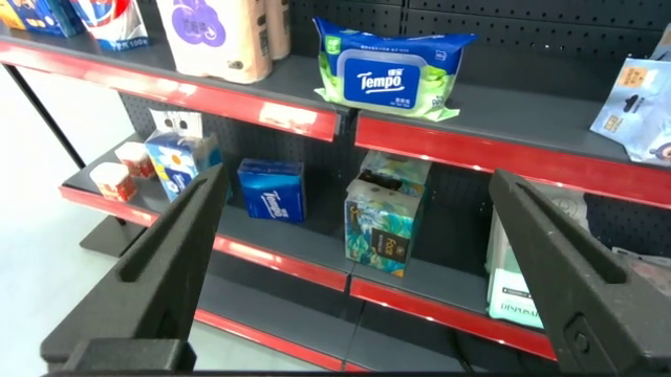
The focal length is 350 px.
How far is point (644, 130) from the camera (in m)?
0.378
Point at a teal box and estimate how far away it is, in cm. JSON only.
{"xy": [185, 155], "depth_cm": 77.8}
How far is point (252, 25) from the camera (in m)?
0.478
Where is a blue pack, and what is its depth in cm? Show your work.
Pixel: (271, 178)
Endpoints: (242, 187), (304, 193)
Size in pixels = √((304 − 242)² + (193 − 187)²) = 62 px
True size ≈ 14.9 cm
Distance from the camera = focal length × true size ÷ size in pixels = 350 × 14.9 ÷ 62 = 84.1 cm
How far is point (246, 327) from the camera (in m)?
1.080
